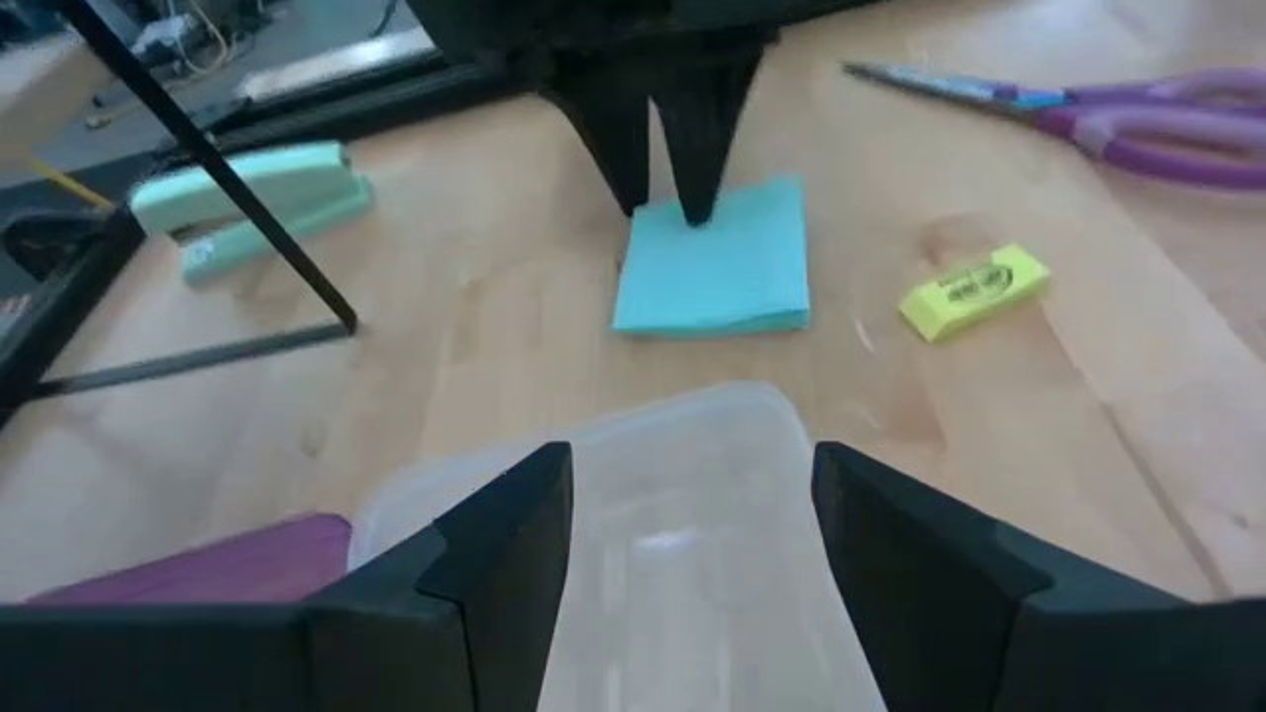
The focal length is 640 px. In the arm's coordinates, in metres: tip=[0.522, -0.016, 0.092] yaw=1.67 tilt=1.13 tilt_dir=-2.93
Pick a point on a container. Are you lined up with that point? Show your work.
Container: pixel (705, 625)
Where the gripper would land, going straight down: (757, 657)
Offset right in the picture ≈ -0.014 m
Offset up in the picture ≈ 0.009 m
Picture right, in the arm's axes = (cos(yaw), sin(yaw)) = (cos(1.67), sin(1.67)) = (-0.099, 0.995)
Picture up, in the arm's axes = (-sin(yaw), cos(yaw)) = (-0.995, -0.099)
Move = offset right × picture right + offset up × picture up = -0.014 × (-0.099, 0.995) + 0.009 × (-0.995, -0.099) = (-0.008, -0.015) m
New position = tip + move = (0.522, -0.016) + (-0.008, -0.015) = (0.514, -0.031) m
Length of the move = √((-0.008)² + (-0.015)²) = 0.017 m
Lined up (within 0.02 m)? 0.017 < 0.02, so yes
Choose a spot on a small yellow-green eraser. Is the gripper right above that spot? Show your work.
Small yellow-green eraser: pixel (974, 289)
Where the gripper would land, going straight down: (757, 657)
Offset right in the picture ≈ 0.093 m
Offset up in the picture ≈ 0.112 m
Picture right, in the arm's axes = (cos(yaw), sin(yaw)) = (cos(1.67), sin(1.67)) = (-0.099, 0.995)
Picture up, in the arm's axes = (-sin(yaw), cos(yaw)) = (-0.995, -0.099)
Move = offset right × picture right + offset up × picture up = 0.093 × (-0.099, 0.995) + 0.112 × (-0.995, -0.099) = (-0.121, 0.081) m
New position = tip + move = (0.522, -0.016) + (-0.121, 0.081) = (0.401, 0.065) m
Length of the move = √((-0.121)² + 0.081²) = 0.146 m
Lined up (within 0.02 m)? 0.146 ≥ 0.02, so no
